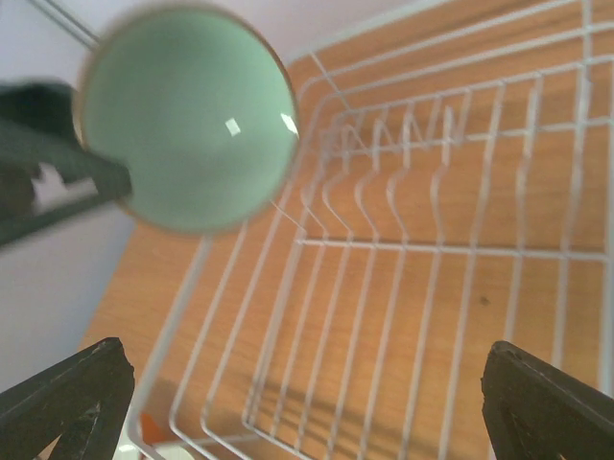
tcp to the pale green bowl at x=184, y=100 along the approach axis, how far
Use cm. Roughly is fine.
Approx. 16 cm.

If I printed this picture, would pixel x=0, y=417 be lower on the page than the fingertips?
Yes.

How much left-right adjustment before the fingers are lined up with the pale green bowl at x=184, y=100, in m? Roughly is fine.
Approximately 0.07 m left.

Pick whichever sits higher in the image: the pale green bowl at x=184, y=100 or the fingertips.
In the image, the pale green bowl at x=184, y=100 appears higher than the fingertips.

